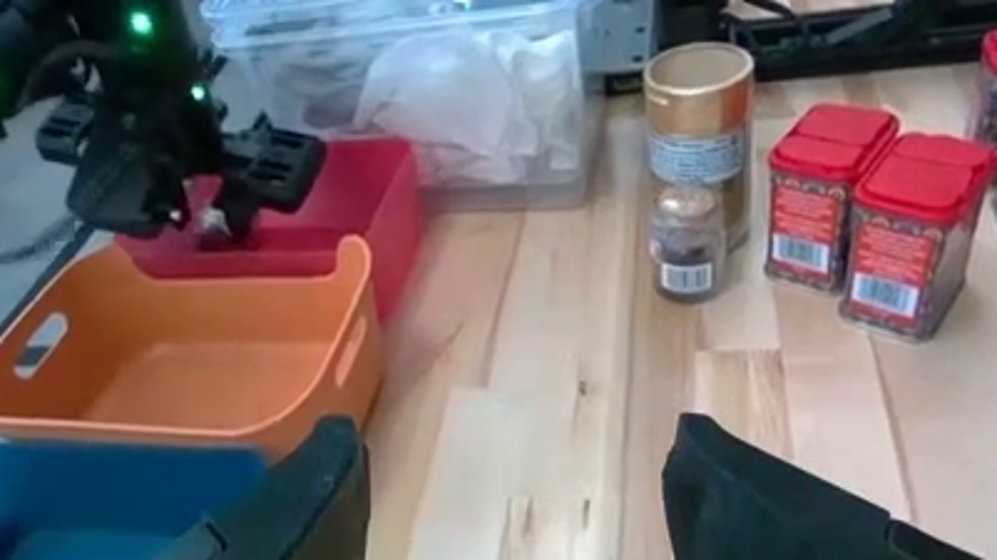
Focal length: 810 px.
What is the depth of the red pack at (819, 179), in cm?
44.3
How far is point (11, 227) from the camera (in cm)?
268.3
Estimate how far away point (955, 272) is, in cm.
41.0
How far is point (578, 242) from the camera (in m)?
0.534
